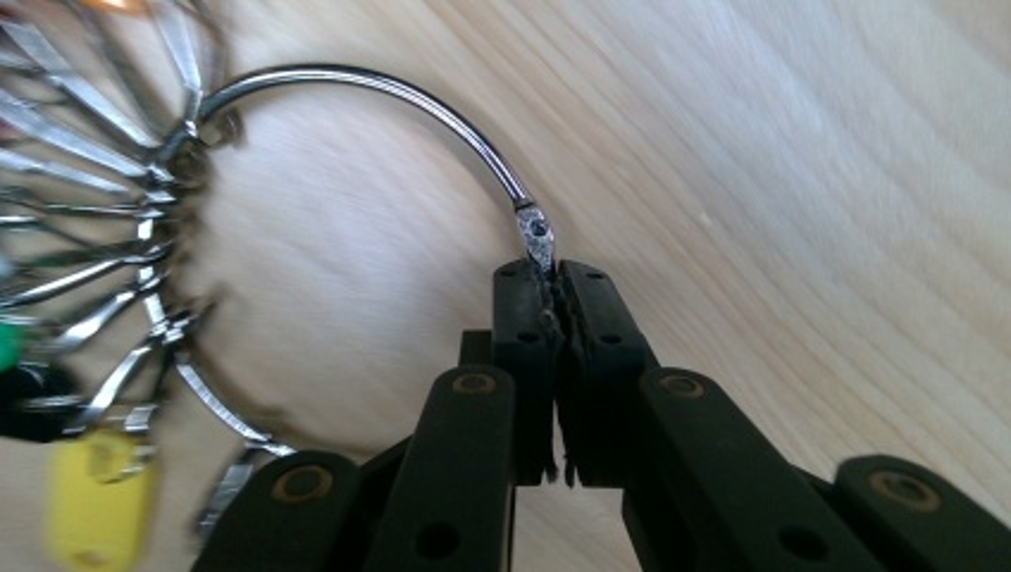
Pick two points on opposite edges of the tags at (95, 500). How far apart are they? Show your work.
Physical span ≈ 2.5 cm
Endpoints: (48, 498), (150, 503)
Span in the image = √((150 − 48)² + (503 − 498)²) = 102 px
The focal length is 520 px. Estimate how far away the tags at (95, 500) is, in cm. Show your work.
Distance from the camera = focal length × physical span / span in the image = 520 × 2.5 / 102 = 12.7 cm
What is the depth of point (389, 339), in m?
0.117
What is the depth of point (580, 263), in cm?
10.9
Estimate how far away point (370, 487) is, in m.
0.063
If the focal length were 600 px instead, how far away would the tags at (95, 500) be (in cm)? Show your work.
Distance from the camera = focal length × physical span / span in the image = 600 × 2.5 / 102 = 14.7 cm
